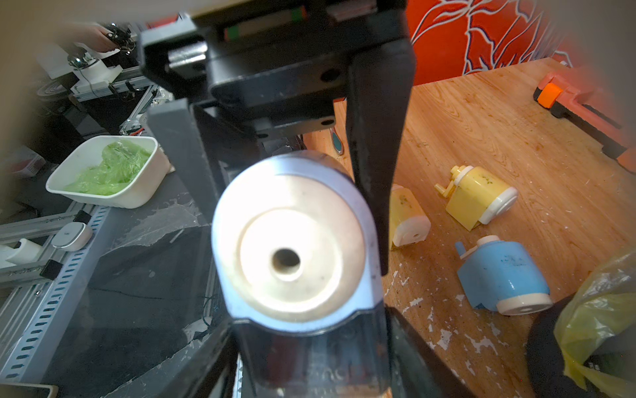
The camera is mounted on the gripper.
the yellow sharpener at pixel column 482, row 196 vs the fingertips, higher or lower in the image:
higher
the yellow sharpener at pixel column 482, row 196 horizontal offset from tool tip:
9.4 inches to the right
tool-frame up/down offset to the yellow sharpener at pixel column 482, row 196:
2.2 inches down
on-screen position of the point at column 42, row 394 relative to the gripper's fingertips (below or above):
below
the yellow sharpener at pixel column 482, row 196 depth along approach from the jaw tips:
8.6 inches
